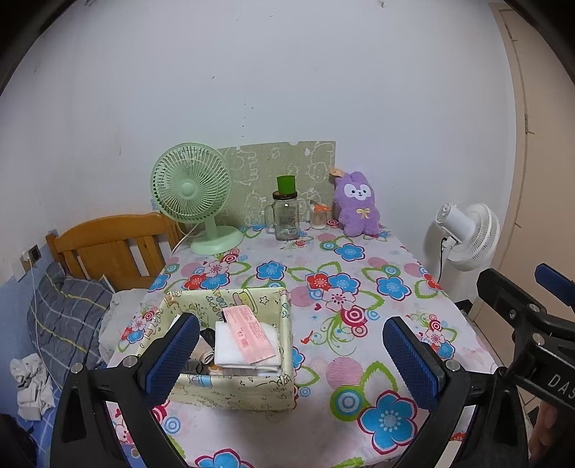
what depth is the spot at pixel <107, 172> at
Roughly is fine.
62 centimetres, roughly.
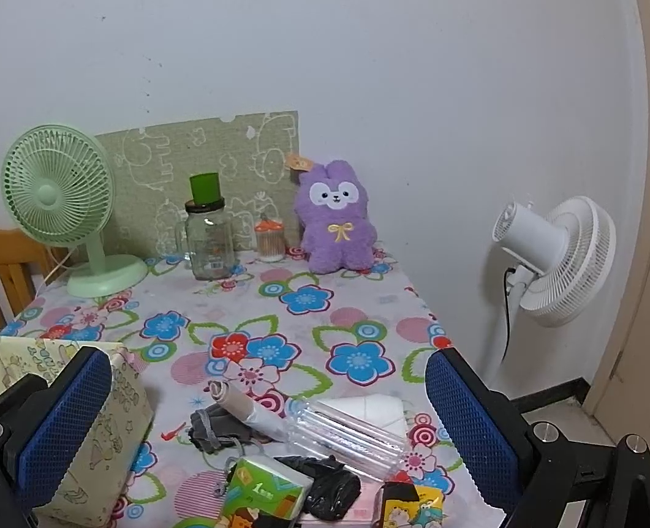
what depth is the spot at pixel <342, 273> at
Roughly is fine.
67 centimetres, roughly.
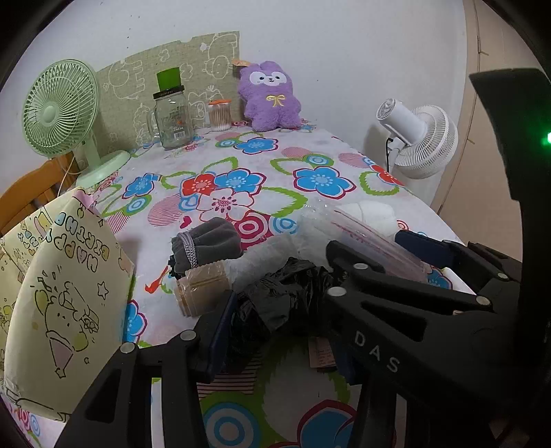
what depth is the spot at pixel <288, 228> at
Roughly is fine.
21 centimetres, roughly.
